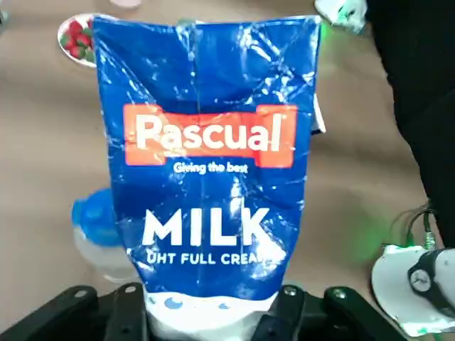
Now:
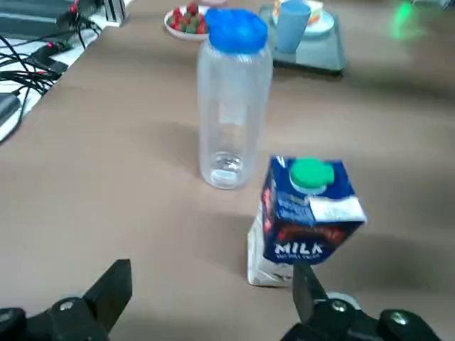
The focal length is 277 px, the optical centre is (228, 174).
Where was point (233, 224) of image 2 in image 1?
hidden
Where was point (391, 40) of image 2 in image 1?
hidden
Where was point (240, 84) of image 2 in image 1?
[117, 255]
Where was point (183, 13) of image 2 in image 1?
[82, 27]
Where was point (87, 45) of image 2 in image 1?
out of view
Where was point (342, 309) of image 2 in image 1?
on the gripper
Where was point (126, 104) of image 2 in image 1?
[10, 169]
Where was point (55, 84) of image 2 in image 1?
out of view
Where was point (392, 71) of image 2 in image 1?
hidden
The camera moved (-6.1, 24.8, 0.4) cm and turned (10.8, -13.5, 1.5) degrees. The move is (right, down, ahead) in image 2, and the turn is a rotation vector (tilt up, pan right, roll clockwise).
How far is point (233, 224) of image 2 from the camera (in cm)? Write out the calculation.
In image 1: hidden, so can't triangulate
Estimated depth ≈ 42.1 cm
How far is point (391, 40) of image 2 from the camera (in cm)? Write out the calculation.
In image 1: hidden, so can't triangulate
Estimated depth ≈ 82.5 cm
